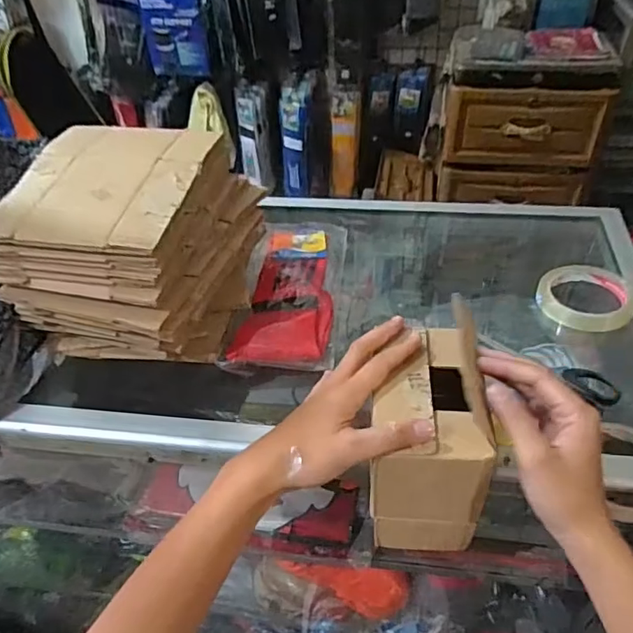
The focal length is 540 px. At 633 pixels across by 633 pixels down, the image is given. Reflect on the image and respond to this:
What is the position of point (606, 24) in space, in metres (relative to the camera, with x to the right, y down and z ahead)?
(0.877, -0.847, 1.793)

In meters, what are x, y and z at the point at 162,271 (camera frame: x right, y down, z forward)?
(-0.125, -0.031, 0.457)

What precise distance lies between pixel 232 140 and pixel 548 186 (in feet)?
3.447

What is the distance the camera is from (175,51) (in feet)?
5.860

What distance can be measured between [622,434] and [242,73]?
69.09 inches

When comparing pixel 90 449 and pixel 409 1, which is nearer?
pixel 90 449

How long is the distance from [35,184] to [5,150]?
0.279 metres

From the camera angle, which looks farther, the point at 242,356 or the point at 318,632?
the point at 318,632

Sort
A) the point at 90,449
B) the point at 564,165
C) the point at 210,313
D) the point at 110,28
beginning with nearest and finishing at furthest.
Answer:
the point at 90,449 → the point at 210,313 → the point at 564,165 → the point at 110,28

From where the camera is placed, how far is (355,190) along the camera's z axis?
2026mm

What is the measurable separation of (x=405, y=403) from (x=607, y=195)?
1.681 meters

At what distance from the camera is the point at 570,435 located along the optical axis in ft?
1.084

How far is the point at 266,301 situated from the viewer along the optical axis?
59.2cm

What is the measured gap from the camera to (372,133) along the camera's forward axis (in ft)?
6.470

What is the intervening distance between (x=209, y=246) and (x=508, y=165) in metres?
1.310

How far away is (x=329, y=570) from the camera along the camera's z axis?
0.658 m

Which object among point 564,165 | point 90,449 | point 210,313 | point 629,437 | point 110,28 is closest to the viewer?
point 629,437

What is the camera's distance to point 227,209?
56.2 centimetres

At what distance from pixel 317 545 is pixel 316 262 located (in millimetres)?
320

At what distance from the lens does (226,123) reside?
1977 mm

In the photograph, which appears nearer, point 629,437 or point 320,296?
point 629,437

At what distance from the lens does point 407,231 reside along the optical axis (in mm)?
2114

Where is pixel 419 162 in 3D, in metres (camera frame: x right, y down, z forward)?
(0.363, -0.507, 2.002)
